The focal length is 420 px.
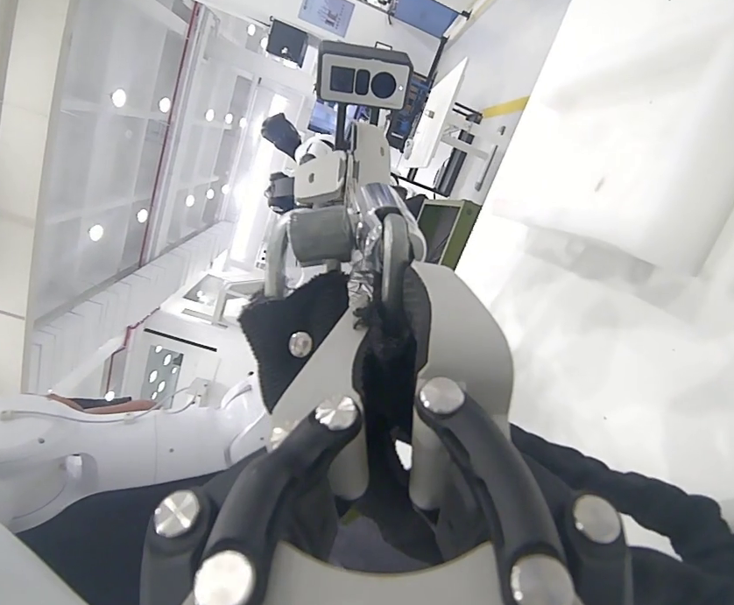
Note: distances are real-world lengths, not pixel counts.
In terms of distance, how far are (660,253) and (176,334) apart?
5.661 metres

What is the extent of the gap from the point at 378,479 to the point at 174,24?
19.988ft

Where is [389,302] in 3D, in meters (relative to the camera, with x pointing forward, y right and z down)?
(0.118, 0.007, 0.000)

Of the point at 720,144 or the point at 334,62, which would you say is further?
the point at 334,62

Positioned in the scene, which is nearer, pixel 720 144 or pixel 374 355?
pixel 374 355

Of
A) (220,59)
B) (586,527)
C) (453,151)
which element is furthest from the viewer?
(220,59)

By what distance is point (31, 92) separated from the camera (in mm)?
3177

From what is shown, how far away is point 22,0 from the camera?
3.003 meters

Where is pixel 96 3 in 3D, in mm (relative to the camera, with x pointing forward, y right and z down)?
(3716, -2433, -2692)

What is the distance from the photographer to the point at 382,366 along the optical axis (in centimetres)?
11.6

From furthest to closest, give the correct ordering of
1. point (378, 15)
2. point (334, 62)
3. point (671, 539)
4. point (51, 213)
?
point (378, 15), point (51, 213), point (334, 62), point (671, 539)

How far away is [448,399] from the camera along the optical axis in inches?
3.25

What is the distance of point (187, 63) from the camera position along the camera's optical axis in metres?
5.009

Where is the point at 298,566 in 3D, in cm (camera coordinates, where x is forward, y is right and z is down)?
(6.3, -1.0, 4.0)

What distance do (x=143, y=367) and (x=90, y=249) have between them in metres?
1.524

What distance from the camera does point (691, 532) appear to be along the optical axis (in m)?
0.183

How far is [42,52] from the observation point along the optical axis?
311.4 cm

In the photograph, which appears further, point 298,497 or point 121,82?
point 121,82

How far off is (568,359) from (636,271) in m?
0.090

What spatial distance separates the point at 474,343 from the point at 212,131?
621.8 centimetres

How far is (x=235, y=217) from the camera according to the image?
228.98 inches

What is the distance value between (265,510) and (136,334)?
5.857 metres

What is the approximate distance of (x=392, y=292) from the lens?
0.387 feet
